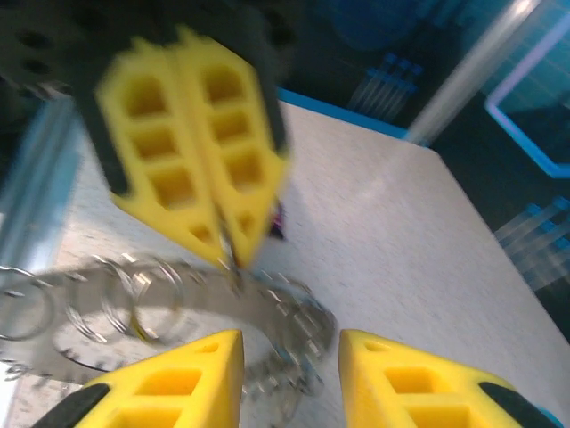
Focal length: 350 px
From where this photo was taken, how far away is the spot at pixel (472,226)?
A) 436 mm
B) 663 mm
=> B) 663 mm
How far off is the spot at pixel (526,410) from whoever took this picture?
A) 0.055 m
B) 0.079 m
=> A) 0.055 m
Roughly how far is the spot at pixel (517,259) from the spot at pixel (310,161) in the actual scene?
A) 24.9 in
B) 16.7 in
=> B) 16.7 in
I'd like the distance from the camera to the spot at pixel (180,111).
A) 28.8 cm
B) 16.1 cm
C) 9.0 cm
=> C) 9.0 cm
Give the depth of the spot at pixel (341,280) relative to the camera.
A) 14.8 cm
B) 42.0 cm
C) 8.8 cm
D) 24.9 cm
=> B) 42.0 cm
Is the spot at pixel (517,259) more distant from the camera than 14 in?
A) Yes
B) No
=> A) Yes
